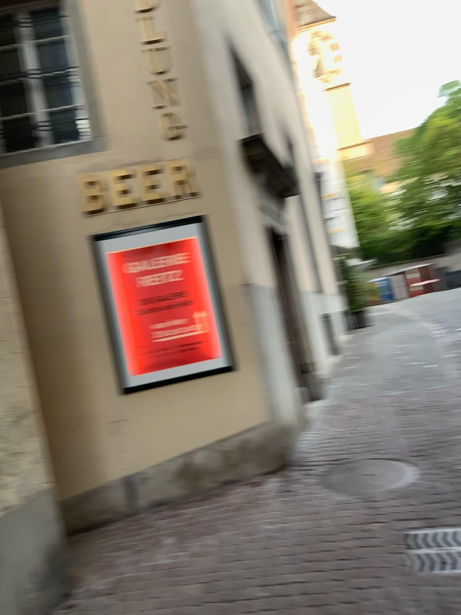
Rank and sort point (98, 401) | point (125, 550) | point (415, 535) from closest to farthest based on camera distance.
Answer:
point (415, 535) < point (125, 550) < point (98, 401)

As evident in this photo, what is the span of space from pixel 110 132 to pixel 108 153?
201 millimetres

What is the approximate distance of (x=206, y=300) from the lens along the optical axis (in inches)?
185

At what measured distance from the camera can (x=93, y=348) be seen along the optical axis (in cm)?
457

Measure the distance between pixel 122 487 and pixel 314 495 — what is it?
169 cm

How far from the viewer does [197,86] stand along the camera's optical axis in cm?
483

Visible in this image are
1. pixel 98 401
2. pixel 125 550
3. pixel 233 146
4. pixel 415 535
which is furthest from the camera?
pixel 233 146

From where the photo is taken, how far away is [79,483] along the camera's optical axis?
4.49 m

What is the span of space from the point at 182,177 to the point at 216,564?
319 centimetres

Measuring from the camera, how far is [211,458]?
4.57 m

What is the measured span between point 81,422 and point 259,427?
158 cm

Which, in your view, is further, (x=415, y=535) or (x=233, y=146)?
(x=233, y=146)

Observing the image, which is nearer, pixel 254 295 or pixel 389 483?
pixel 389 483

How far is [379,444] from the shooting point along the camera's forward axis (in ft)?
15.3

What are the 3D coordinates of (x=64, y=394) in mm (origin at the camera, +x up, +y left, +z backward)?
(-778, 1468, -4543)

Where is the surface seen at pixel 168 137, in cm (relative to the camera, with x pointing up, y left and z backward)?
(156, 58, -475)

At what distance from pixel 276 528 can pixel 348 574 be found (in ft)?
2.55

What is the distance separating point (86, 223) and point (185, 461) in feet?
7.52

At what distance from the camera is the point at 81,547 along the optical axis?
396 centimetres

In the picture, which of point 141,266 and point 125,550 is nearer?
point 125,550

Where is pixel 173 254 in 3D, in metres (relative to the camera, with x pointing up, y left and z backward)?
(0.47, 0.54, -4.76)

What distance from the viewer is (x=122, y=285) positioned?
4.72m

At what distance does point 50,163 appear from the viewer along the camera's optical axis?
4645 mm
